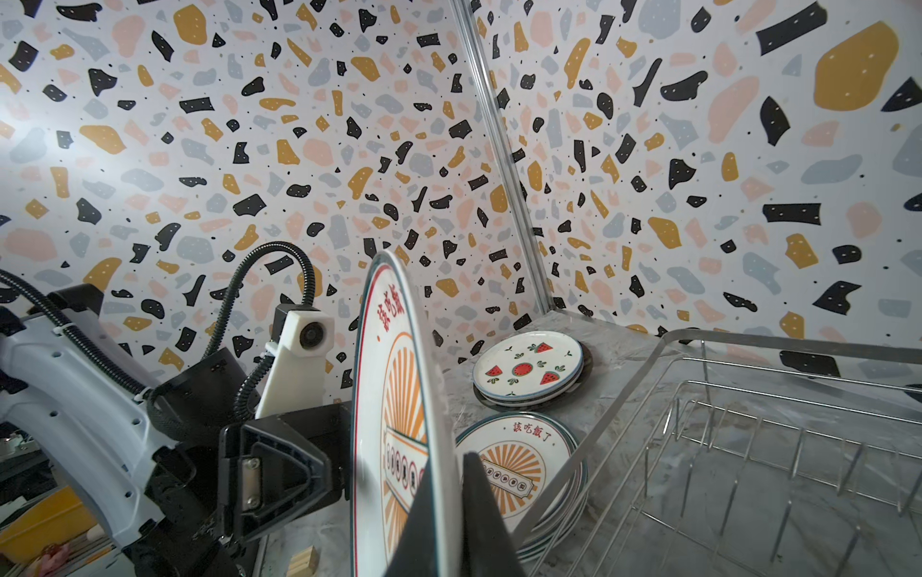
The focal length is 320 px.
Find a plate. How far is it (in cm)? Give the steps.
Position in the image: (533, 363)
Opposite edges: (473, 377), (582, 354)
Span in the image = √((582 - 473)² + (377 - 354)²) = 111 px
Actual span ≈ 20.5 cm
Depth = focal length · actual span / span in the image = 320 · 20.5 / 111 = 59.1 cm
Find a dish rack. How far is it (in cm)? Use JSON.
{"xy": [757, 467], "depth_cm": 33.8}
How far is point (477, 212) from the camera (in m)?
0.84
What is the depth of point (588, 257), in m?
0.72
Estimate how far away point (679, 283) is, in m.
0.55
